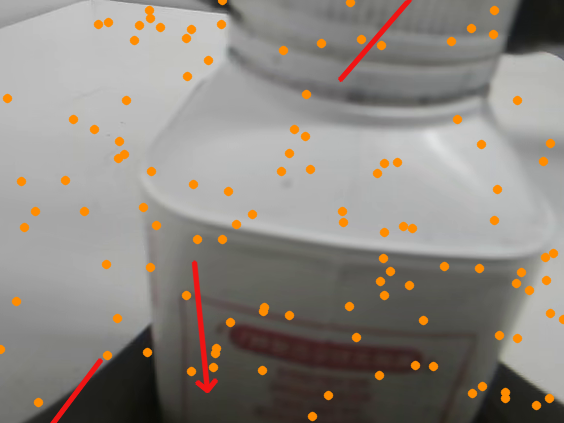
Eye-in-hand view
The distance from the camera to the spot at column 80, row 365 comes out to 15.0 cm.
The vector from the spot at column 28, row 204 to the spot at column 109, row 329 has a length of 9.0 cm.
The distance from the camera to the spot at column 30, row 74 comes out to 35.7 cm.
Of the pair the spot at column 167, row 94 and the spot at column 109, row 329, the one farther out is the spot at column 167, row 94.
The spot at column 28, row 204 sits 21.9 cm from the camera.
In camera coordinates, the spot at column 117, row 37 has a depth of 45.6 cm.
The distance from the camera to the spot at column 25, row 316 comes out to 16.4 cm.
